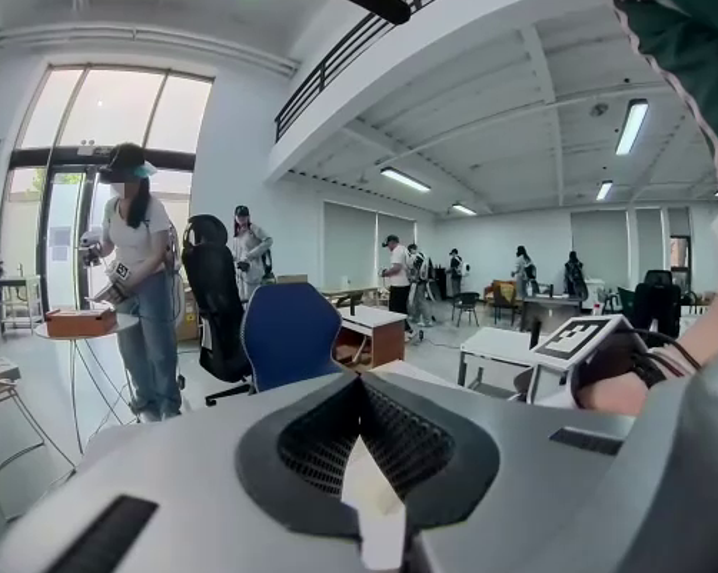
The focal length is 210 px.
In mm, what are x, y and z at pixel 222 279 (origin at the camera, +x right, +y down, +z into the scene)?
(-613, -25, 873)

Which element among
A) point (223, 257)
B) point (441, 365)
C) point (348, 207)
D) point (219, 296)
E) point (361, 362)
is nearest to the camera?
point (223, 257)

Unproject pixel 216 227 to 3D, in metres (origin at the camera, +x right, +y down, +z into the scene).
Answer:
(-0.654, -0.262, 0.860)

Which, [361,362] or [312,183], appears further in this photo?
[312,183]

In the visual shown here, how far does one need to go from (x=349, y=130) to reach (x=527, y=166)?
2994 mm

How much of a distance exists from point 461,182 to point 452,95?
2478 mm

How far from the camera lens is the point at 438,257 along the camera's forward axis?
5577 mm

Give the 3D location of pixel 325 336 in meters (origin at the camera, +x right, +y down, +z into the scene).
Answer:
(-0.150, 0.227, 0.958)

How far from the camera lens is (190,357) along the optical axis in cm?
201.0

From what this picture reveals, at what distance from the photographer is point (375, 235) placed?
5057mm

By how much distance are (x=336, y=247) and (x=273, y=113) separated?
2868 mm

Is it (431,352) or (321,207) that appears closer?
(431,352)

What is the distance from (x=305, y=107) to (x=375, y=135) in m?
1.154

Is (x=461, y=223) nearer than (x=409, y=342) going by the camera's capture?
No

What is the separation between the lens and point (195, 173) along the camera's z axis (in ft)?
8.214

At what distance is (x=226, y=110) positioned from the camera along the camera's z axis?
2545mm

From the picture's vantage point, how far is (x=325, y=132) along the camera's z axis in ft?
6.330

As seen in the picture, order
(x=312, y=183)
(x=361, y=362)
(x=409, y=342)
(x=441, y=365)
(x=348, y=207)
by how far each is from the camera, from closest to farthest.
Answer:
1. (x=361, y=362)
2. (x=441, y=365)
3. (x=409, y=342)
4. (x=312, y=183)
5. (x=348, y=207)

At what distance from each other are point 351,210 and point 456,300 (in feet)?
9.456

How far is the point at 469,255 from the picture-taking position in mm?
5157

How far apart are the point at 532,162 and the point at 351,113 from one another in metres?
2.999

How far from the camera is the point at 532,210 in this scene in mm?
4240

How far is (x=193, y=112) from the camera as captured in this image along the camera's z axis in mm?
2400
